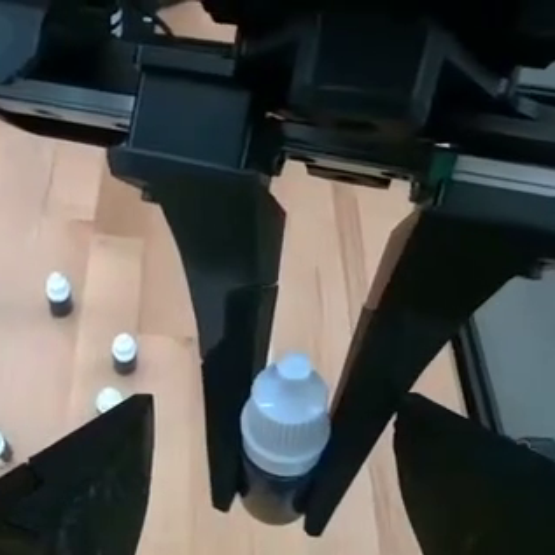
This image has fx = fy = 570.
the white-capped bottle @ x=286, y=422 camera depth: 0.108 metres
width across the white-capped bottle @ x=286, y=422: 0.017 metres
